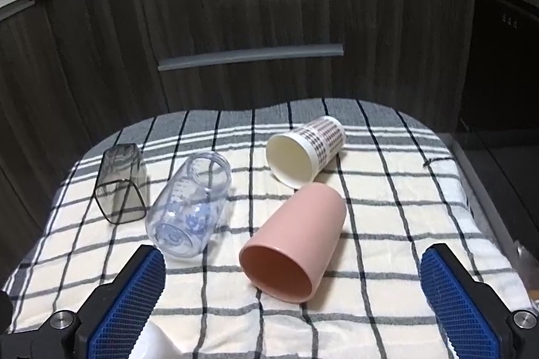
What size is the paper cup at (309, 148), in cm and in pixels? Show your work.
True size ~ 11.1 cm
Edges: (271, 170), (344, 130)
Size in pixels = sqrt((344 - 271)**2 + (170 - 130)**2) = 83 px
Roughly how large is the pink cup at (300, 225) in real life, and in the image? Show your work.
True size ~ 12.0 cm
Edges: (267, 292), (322, 183)
Size in pixels = sqrt((322 - 267)**2 + (292 - 183)**2) = 122 px
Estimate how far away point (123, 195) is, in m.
0.386
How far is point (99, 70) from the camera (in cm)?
103.3
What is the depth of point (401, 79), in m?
1.049
